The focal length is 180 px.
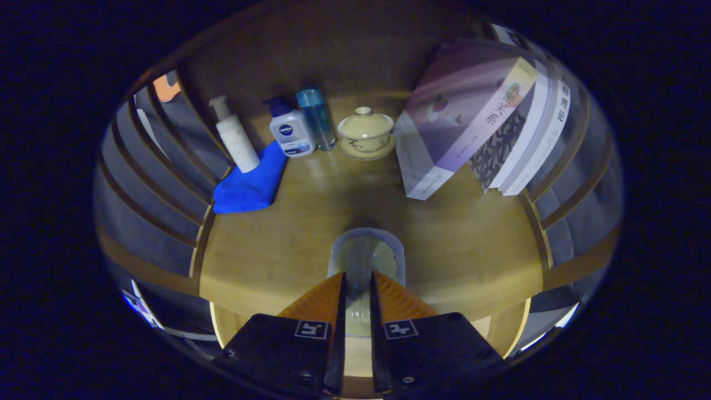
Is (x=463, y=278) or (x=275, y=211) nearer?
(x=463, y=278)

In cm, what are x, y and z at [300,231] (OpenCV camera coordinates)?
(-7.9, 4.4, 22.1)

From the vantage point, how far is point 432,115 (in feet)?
0.575

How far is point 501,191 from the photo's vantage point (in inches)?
8.13

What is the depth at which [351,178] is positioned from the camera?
264mm

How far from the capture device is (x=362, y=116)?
231 millimetres

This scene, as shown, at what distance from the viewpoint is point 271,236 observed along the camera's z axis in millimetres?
221

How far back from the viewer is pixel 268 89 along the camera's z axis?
0.200 metres

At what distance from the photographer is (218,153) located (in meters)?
0.270

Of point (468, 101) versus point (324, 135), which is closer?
point (468, 101)

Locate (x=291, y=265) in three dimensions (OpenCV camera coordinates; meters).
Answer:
(-0.085, 0.089, 0.195)

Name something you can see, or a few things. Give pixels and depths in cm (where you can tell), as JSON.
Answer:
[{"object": "slim clear blue bottle", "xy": [316, 118]}, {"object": "clear glass", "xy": [364, 253]}, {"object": "dark blue pump", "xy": [290, 130], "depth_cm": 24.8}, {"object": "white pump bottle", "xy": [235, 139], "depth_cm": 23.5}]

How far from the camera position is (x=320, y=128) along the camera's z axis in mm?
267

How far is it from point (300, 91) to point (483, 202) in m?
0.313

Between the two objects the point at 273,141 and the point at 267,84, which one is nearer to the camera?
the point at 267,84

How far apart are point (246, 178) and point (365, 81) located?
10.78 inches

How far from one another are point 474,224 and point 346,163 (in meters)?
0.219

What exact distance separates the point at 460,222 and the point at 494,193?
0.090 meters
